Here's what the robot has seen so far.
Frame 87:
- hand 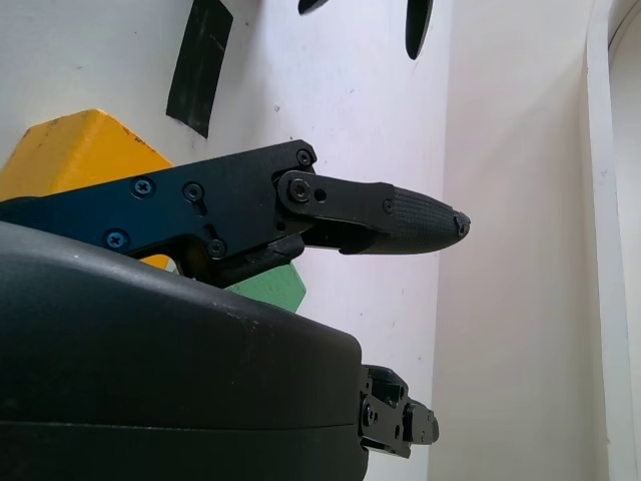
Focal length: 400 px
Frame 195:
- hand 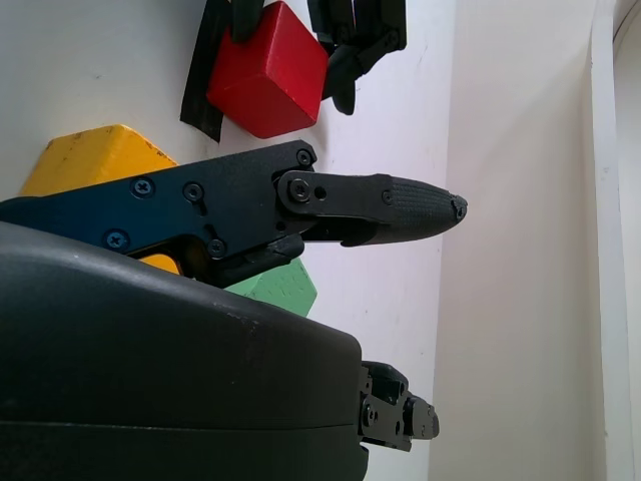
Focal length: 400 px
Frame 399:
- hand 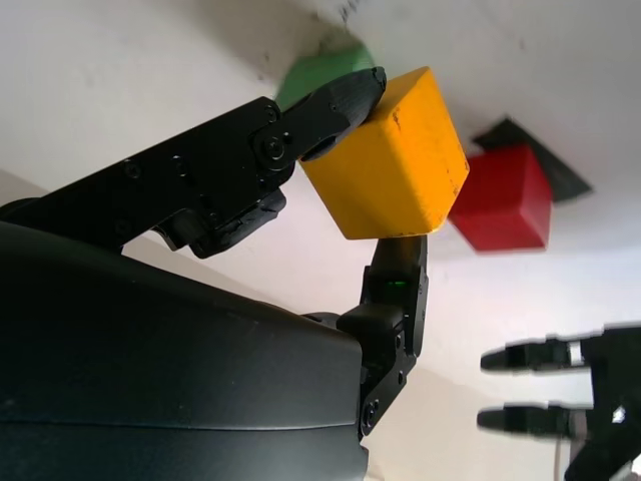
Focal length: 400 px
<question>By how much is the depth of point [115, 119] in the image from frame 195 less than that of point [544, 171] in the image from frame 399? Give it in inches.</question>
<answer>3.0</answer>
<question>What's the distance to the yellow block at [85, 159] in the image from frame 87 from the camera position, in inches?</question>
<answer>4.6</answer>
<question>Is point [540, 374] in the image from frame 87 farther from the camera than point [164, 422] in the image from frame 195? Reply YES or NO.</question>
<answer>YES</answer>
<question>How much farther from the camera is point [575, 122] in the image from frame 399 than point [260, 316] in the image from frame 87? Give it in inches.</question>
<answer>5.4</answer>
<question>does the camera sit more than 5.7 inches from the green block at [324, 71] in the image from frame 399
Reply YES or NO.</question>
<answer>YES</answer>
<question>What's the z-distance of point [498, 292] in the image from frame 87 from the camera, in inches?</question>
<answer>31.4</answer>
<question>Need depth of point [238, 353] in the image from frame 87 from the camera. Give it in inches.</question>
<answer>2.7</answer>
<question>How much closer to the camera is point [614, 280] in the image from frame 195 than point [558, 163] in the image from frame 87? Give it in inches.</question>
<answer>8.7</answer>
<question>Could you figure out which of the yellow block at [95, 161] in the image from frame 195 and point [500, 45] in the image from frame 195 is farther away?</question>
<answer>point [500, 45] in the image from frame 195</answer>
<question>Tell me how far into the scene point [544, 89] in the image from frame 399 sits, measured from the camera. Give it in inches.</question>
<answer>7.8</answer>
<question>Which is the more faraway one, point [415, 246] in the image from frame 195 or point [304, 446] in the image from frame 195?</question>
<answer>point [415, 246] in the image from frame 195</answer>
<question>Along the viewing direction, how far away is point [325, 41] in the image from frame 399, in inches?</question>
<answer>8.4</answer>
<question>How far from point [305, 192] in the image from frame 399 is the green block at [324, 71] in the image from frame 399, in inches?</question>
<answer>6.6</answer>
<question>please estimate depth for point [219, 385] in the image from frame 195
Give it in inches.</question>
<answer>2.5</answer>
